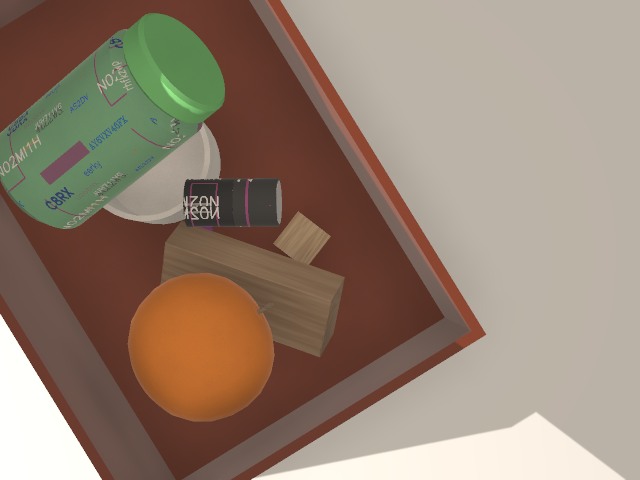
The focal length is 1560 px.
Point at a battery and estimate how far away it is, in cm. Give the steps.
Pixel: (232, 202)
Edges: (183, 202), (281, 202)
Size in pixels = 281 - 183 = 98 px
Physical size ≈ 5.2 cm
Depth = focal length * physical size / size in pixels = 1560 * 5.2 / 98 = 82.8 cm
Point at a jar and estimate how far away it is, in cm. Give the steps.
Pixel: (110, 121)
Edges: (13, 201), (203, 43)
Size in pixels = sqrt((203 - 13)^2 + (201 - 43)^2) = 247 px
Physical size ≈ 12.6 cm
Depth = focal length * physical size / size in pixels = 1560 * 12.6 / 247 = 79.6 cm
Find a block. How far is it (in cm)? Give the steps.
Pixel: (301, 239)
Edges: (286, 228), (317, 251)
Size in pixels = sqrt((317 - 286)^2 + (251 - 228)^2) = 39 px
Physical size ≈ 2.3 cm
Depth = focal length * physical size / size in pixels = 1560 * 2.3 / 39 = 92.0 cm
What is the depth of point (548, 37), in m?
0.946
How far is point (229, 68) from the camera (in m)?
0.943
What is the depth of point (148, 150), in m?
0.776
